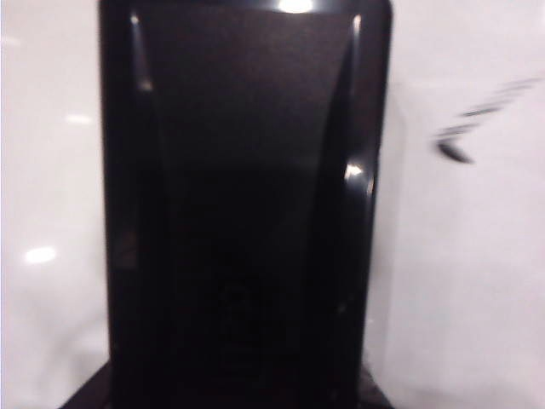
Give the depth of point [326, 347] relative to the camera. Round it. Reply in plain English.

From where the picture was taken, point [326, 347] is about 3 inches away.

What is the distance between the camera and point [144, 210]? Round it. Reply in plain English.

The distance from the camera to point [144, 210] is 3 inches.

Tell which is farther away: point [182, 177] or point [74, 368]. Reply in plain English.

Of the pair point [182, 177] and point [74, 368], the one farther out is point [74, 368].

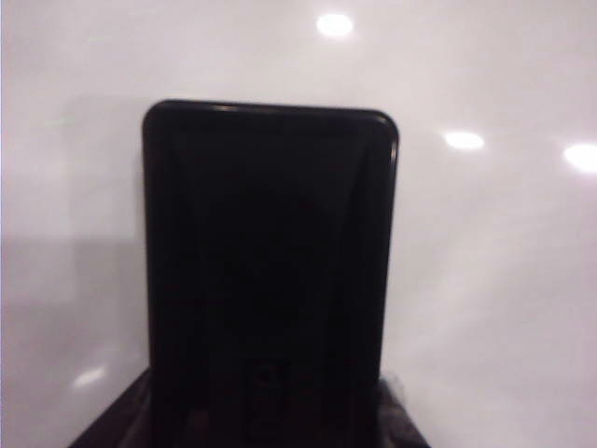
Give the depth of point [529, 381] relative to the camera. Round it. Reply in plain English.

From where the picture was taken, point [529, 381] is about 5 inches away.

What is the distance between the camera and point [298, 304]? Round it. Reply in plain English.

The distance from the camera to point [298, 304] is 3 inches.

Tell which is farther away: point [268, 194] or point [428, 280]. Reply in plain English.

Of the pair point [268, 194] and point [428, 280], the one farther out is point [428, 280].

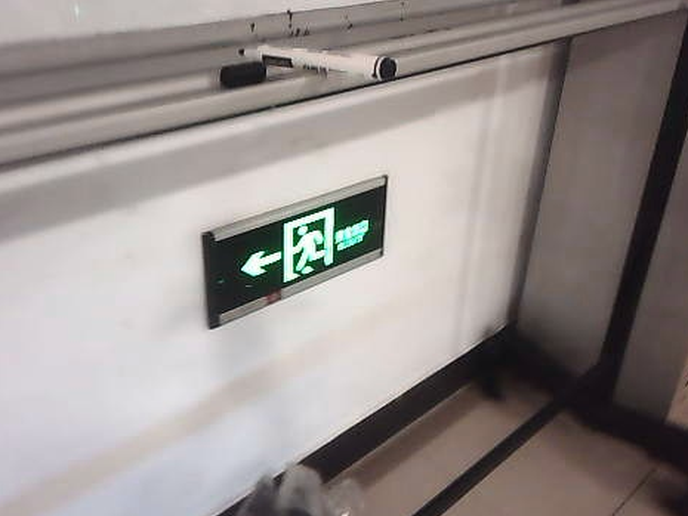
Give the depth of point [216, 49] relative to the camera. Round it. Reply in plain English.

From where the picture was taken, point [216, 49] is about 19 inches away.

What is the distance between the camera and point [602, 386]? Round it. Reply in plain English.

The distance from the camera to point [602, 386] is 60 inches.

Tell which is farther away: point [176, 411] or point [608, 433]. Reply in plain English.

Of the pair point [176, 411] and point [608, 433], the one farther out is point [608, 433].

